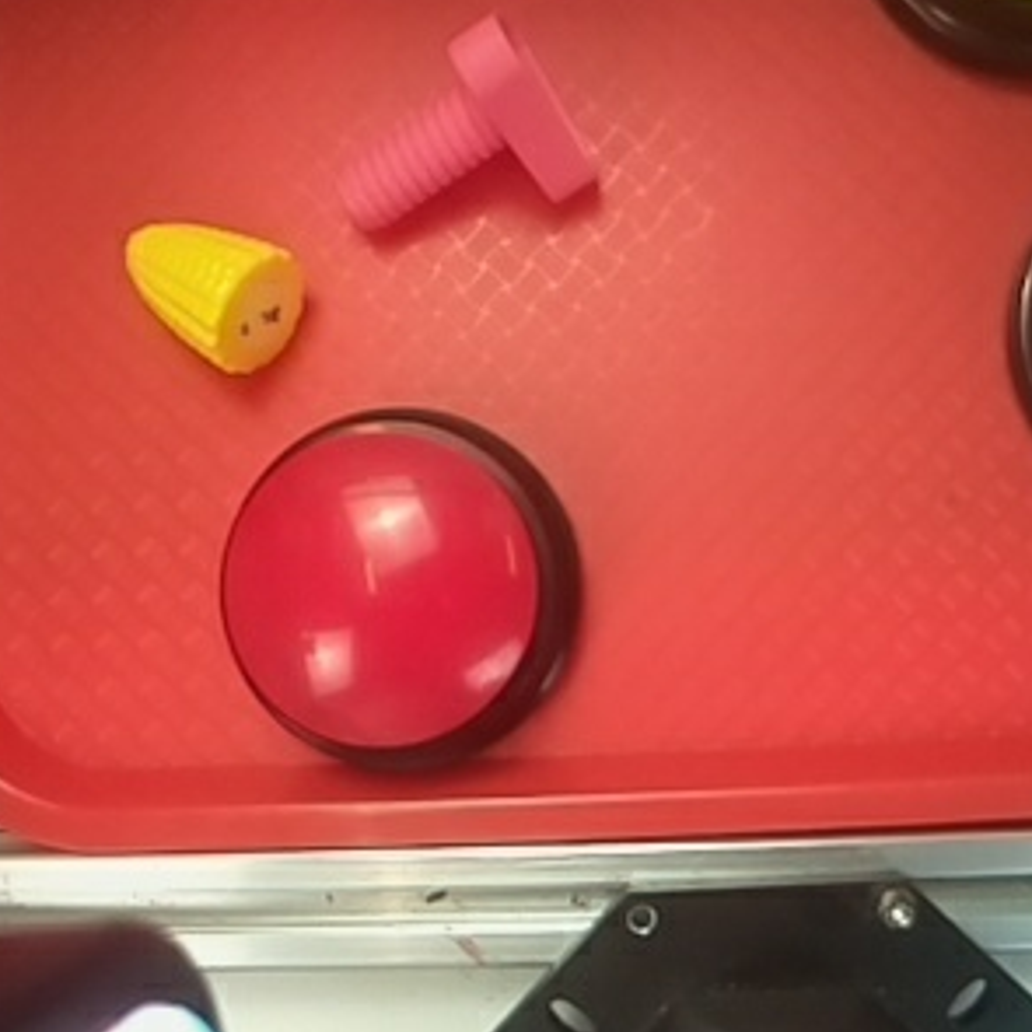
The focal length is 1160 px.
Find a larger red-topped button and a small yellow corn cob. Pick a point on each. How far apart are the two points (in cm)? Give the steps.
Larger red-topped button: at (390, 589), depth ≈ 25.6 cm
Small yellow corn cob: at (215, 295), depth ≈ 26.1 cm
Gap in the image plane ≈ 7.9 cm
Depth gap = 26.1 - 25.6 = 0.5 cm
Total distance = √(gap in the image plane² + depth gap²) = √(7.9² + 0.5²) = 7.9 cm
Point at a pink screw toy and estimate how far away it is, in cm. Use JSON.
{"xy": [470, 124], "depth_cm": 26.9}
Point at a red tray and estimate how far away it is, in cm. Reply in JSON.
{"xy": [767, 673], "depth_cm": 29.0}
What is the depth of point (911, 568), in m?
0.292
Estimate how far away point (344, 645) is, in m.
0.257
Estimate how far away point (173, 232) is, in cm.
27.1
